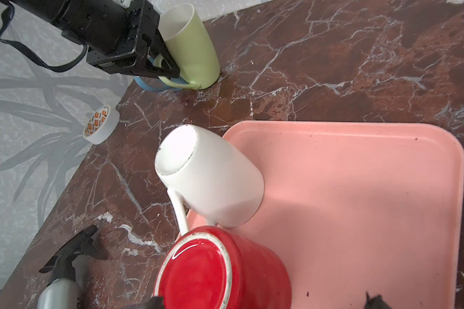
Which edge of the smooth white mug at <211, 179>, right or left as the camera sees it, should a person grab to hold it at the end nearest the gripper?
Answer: Right.
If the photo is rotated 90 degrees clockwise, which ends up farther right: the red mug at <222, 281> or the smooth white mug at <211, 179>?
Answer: The smooth white mug.
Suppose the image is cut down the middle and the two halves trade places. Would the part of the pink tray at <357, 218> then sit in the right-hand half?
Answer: No.
